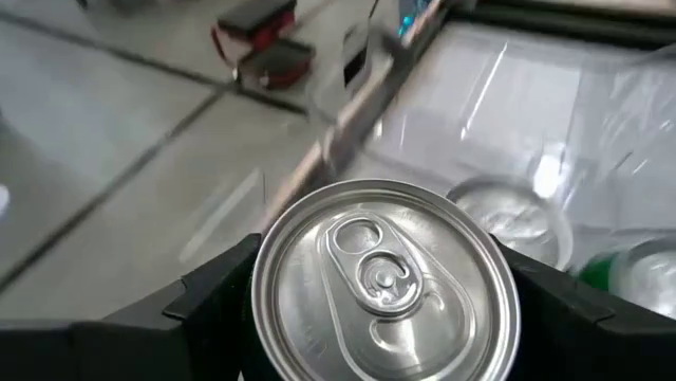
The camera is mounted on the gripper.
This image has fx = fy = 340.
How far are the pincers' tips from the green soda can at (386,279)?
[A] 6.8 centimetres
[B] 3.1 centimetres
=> [B] 3.1 centimetres
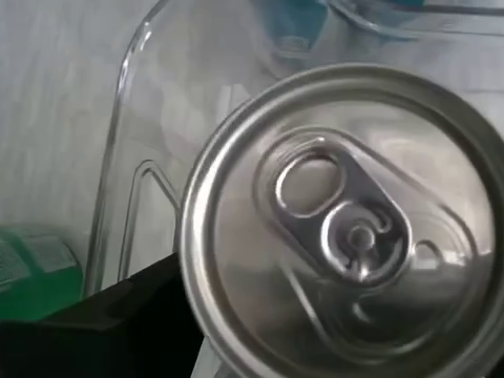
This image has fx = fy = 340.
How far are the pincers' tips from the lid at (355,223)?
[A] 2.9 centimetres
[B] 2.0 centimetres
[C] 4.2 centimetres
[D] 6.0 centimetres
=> [C] 4.2 centimetres
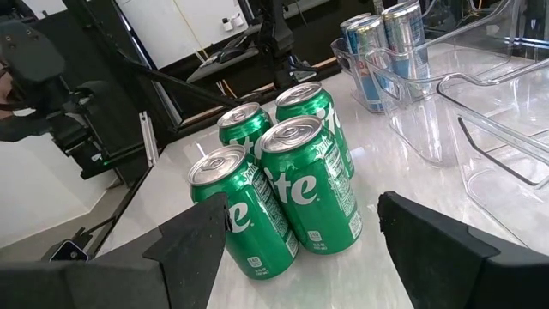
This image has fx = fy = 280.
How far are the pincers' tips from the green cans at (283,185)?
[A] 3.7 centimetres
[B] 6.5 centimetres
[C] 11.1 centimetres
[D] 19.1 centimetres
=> [C] 11.1 centimetres
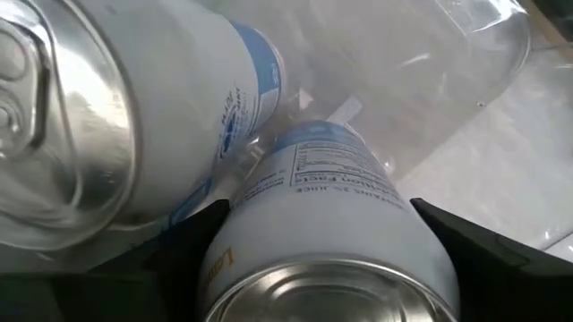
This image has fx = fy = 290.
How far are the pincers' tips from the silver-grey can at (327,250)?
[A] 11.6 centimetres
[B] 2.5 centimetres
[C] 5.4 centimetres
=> [C] 5.4 centimetres
